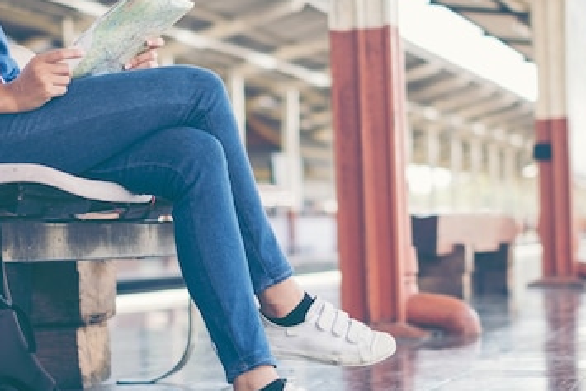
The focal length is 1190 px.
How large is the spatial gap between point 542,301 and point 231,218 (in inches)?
190

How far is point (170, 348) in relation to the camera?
15.3ft

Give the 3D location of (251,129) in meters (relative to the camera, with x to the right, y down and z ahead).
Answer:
(-0.94, -1.50, 27.10)

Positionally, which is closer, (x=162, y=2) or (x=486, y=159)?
(x=162, y=2)

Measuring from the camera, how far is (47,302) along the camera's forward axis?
11.3 ft

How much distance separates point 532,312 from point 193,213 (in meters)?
3.90

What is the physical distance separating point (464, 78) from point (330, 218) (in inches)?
160

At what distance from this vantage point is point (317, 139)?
2819 cm

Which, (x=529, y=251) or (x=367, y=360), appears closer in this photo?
(x=367, y=360)

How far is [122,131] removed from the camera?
2328mm

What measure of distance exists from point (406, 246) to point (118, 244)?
7.47ft

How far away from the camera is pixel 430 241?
20.3 ft

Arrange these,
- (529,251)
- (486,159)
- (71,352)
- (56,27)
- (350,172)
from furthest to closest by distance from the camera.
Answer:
1. (486,159)
2. (529,251)
3. (56,27)
4. (350,172)
5. (71,352)

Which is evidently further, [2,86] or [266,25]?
[266,25]

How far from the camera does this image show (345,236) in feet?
16.3

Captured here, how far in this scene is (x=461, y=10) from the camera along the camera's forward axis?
50.7 feet

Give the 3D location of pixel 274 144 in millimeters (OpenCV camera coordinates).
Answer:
(-410, -1151, 26829)

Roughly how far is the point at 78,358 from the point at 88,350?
0.06 meters

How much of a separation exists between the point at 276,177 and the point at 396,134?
1655 cm

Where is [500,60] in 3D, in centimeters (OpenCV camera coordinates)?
(334, -217, 1922)

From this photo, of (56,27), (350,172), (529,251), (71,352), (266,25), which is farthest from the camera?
(529,251)

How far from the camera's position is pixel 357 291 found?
4.92m

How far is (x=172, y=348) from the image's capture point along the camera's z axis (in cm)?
465
